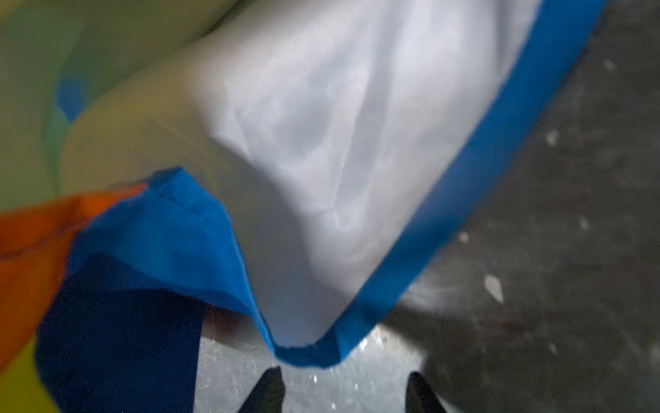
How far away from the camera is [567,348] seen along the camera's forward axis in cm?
7.3

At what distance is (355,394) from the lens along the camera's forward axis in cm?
11.8

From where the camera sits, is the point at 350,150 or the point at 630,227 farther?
the point at 350,150

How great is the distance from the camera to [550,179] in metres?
0.070

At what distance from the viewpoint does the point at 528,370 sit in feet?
0.261

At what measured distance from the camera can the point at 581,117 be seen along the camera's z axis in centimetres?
6.5

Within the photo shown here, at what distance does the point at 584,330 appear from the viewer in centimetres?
7.1

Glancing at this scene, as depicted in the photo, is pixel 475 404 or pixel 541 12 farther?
pixel 475 404

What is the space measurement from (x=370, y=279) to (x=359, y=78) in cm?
6.1

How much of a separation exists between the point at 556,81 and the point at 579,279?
0.144 feet

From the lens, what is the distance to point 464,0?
0.070 m

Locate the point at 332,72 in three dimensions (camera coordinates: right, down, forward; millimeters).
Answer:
(1, -37, 90)

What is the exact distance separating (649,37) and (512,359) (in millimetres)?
76

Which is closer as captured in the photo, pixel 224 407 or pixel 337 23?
pixel 337 23

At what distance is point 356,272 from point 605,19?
0.089m

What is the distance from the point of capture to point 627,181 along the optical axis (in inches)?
2.46

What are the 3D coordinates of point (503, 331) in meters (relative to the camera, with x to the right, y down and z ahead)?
(0.048, 0.032, 0.082)

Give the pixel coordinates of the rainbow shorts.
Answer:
[302, 352]
